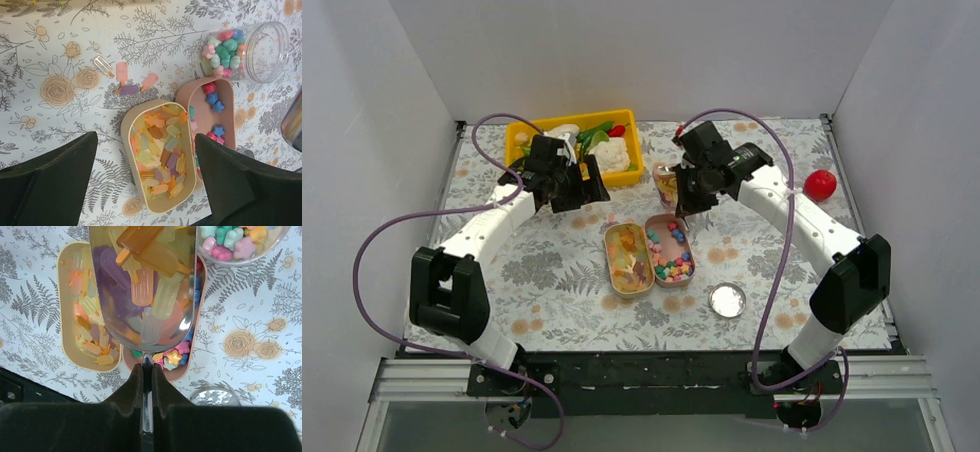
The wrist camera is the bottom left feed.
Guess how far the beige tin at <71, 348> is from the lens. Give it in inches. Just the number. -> 13.3
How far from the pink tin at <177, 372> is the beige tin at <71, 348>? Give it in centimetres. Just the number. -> 18.0
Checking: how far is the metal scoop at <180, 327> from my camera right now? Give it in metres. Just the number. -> 0.125
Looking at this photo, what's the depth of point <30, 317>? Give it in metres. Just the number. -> 0.375
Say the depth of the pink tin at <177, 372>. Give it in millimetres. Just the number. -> 307
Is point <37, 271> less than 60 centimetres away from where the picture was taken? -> Yes
